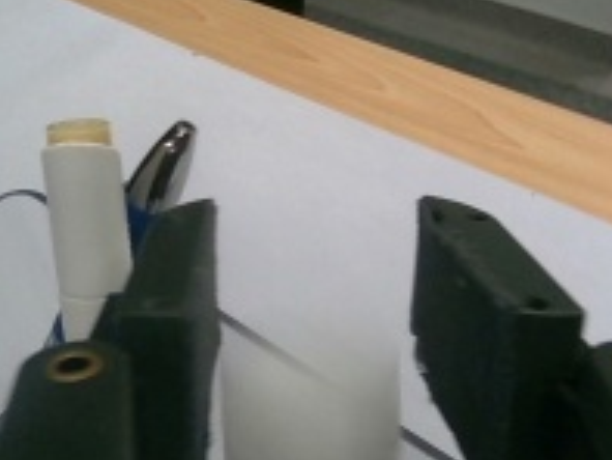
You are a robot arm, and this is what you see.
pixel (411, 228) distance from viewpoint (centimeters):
28.5
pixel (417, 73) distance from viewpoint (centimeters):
40.5
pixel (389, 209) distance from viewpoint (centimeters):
29.3
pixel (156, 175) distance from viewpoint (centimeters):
9.8
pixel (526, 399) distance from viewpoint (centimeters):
7.1
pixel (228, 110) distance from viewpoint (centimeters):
34.4
